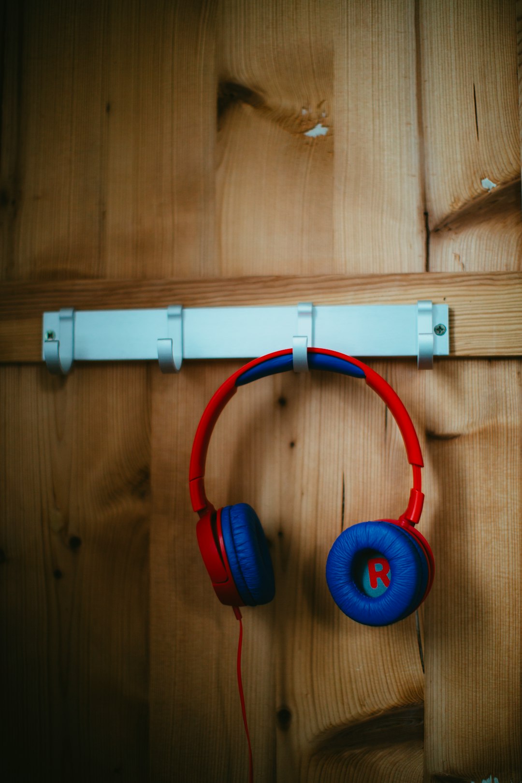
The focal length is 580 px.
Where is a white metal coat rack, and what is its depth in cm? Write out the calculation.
Position in the image: (242, 334)
Opposite edges: (42, 338), (446, 328)
Size in the image = √((446 - 42)² + (338 - 328)²) = 404 px
True size ≈ 27.9 cm
Depth = focal length · true size / size in the image = 580 · 27.9 / 404 = 40.1 cm
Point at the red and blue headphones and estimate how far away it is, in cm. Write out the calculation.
Position in the image: (358, 552)
Opposite edges: (206, 411), (413, 611)
Size in the image = √((413 - 206)² + (611 - 411)²) = 288 px
True size ≈ 17.0 cm
Depth = focal length · true size / size in the image = 580 · 17.0 / 288 = 34.2 cm
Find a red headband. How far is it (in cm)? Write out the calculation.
Position in the image: (371, 383)
Opposite edges: (195, 432), (414, 430)
Size in the image = √((414 - 195)² + (432 - 430)²) = 219 px
True size ≈ 13.5 cm
Depth = focal length · true size / size in the image = 580 · 13.5 / 219 = 35.8 cm
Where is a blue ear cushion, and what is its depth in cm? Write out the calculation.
Position in the image: (248, 554)
Opposite edges: (235, 505), (261, 603)
Size in the image = √((261 - 235)² + (603 - 505)²) = 101 px
True size ≈ 6.0 cm
Depth = focal length · true size / size in the image = 580 · 6.0 / 101 = 34.5 cm
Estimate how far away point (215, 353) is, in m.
0.404
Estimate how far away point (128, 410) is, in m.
0.425
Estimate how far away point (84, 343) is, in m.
0.419
